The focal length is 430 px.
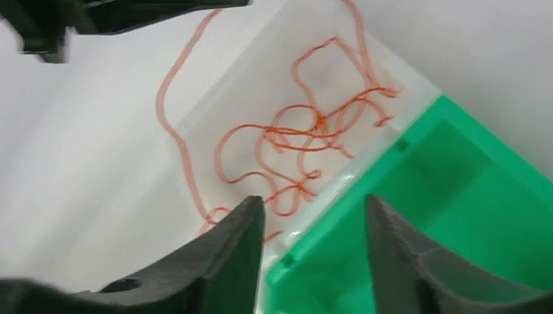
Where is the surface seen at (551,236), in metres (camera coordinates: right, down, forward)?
(0.166, 0.048, 0.244)

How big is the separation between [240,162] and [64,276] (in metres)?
0.219

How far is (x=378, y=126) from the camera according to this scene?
0.311 m

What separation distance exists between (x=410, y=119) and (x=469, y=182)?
0.266ft

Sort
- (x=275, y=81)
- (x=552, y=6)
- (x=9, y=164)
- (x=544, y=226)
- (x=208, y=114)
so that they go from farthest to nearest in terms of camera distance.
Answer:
(x=9, y=164), (x=208, y=114), (x=275, y=81), (x=552, y=6), (x=544, y=226)

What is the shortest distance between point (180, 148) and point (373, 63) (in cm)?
18.9

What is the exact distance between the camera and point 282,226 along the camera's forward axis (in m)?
0.332

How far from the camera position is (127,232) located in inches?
16.08

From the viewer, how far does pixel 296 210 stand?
12.95 inches

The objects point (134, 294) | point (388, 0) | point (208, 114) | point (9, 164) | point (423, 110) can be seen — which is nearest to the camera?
point (134, 294)

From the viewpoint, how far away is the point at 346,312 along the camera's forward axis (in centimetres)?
29.4

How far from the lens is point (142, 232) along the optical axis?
40.0 centimetres

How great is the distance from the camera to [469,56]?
29.2 cm

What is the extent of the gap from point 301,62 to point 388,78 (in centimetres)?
7.7

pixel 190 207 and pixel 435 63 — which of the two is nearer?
pixel 435 63

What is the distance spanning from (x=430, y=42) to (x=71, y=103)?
1.255ft

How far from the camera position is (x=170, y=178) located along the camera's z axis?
1.307ft

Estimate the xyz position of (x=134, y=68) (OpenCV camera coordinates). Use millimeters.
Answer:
(-144, -91, 454)

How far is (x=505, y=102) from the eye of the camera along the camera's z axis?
27.4 centimetres

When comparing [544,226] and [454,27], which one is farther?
[454,27]

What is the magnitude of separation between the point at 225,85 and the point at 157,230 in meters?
0.142

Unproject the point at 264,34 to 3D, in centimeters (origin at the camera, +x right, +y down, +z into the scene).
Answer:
(-1.0, -10.8, 38.3)

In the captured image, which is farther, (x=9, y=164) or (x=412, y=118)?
(x=9, y=164)
